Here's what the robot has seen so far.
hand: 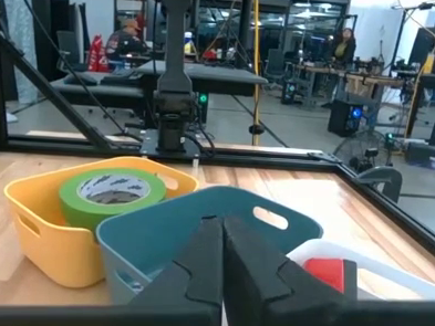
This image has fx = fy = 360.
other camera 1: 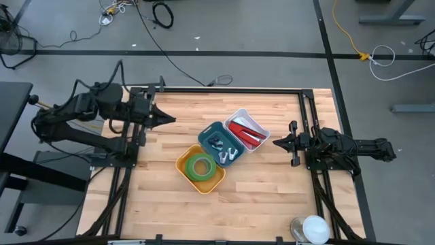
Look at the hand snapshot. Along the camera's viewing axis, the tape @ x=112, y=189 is 440 mm out.
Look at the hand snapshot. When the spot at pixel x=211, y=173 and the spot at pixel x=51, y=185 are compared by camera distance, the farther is the spot at pixel x=211, y=173.
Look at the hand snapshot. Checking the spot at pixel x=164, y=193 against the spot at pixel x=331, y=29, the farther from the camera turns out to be the spot at pixel x=331, y=29.
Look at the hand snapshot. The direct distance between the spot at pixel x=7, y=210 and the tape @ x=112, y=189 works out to 173 mm.
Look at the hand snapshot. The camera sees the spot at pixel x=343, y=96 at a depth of 5177 mm.
